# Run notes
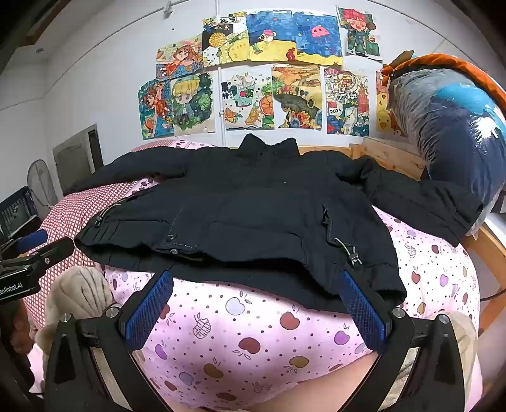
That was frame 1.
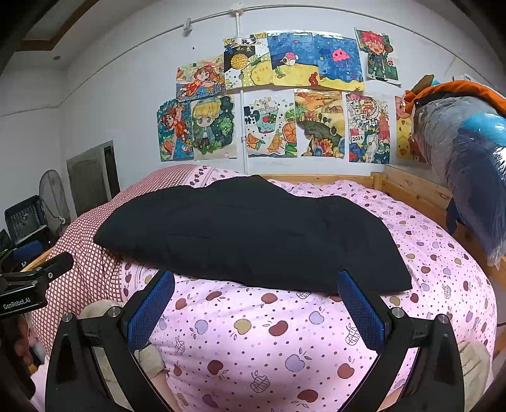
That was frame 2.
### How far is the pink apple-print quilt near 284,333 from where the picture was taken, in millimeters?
186 mm.

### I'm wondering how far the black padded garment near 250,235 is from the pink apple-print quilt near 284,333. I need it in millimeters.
129 mm.

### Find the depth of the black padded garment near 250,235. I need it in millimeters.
251 mm.

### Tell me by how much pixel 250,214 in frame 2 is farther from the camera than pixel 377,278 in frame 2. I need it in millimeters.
88 mm.

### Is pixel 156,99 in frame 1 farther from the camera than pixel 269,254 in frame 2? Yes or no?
Yes.

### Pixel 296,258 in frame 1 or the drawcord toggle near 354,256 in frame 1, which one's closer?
Pixel 296,258 in frame 1.

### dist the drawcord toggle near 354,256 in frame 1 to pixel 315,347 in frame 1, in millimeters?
106 mm.

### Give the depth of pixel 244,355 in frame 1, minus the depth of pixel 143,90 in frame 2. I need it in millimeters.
-777 mm.

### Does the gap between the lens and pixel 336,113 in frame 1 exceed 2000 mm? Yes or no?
No.

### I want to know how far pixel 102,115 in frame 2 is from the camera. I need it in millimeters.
1032 mm.

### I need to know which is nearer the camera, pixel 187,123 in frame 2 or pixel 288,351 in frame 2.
Pixel 288,351 in frame 2.

